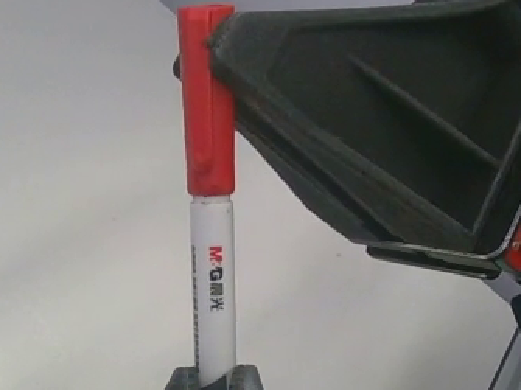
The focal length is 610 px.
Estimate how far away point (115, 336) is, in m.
0.38
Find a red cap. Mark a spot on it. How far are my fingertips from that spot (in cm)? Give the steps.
Where the fingertips would meet: pixel (218, 379), depth ≈ 14.8 cm
Red cap: pixel (207, 101), depth ≈ 13.3 cm
Ahead = object depth - fingertip depth = 13.3 - 14.8 = -1.5 cm
Right of the fingertips ≈ -0.2 cm
Down from the fingertips ≈ -6.3 cm
Straight-line distance = sqrt(ahead^2 + right^2 + down^2) = sqrt((-1.5)^2 + (-0.2)^2 + (-6.3)^2) = 6.5 cm
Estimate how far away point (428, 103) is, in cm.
15.5
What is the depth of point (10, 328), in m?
0.35
